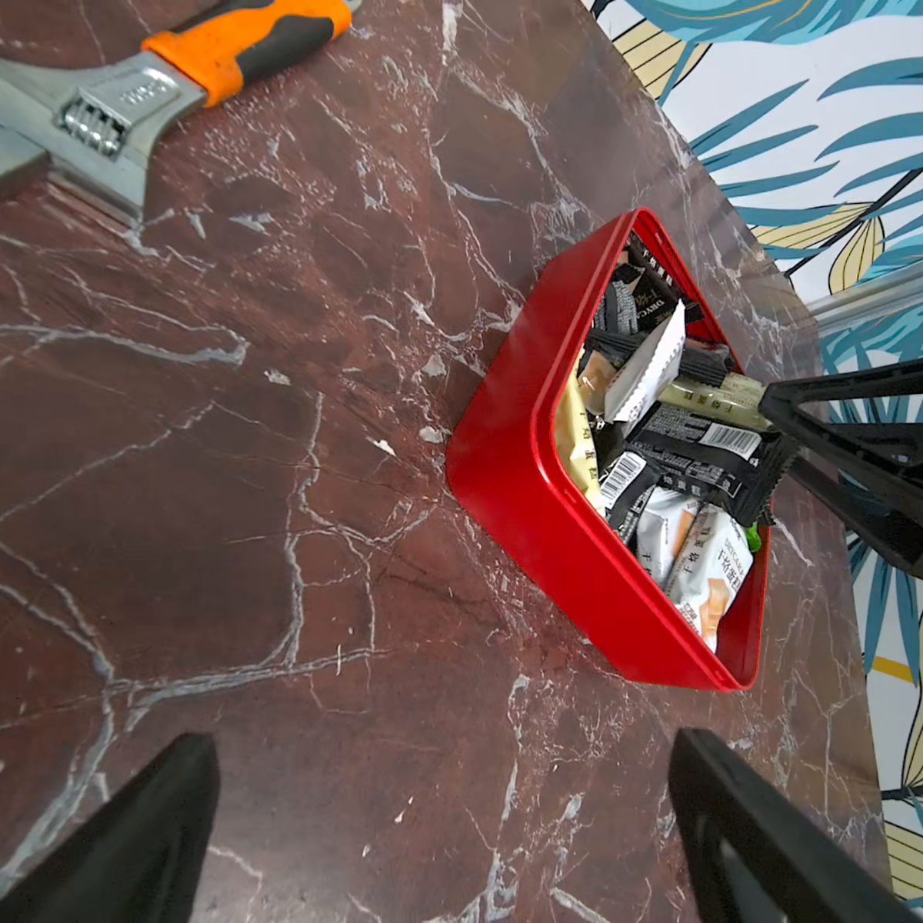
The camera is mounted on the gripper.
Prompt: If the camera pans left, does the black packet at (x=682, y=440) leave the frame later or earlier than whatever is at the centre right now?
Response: Earlier

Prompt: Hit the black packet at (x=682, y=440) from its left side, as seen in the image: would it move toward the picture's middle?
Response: No

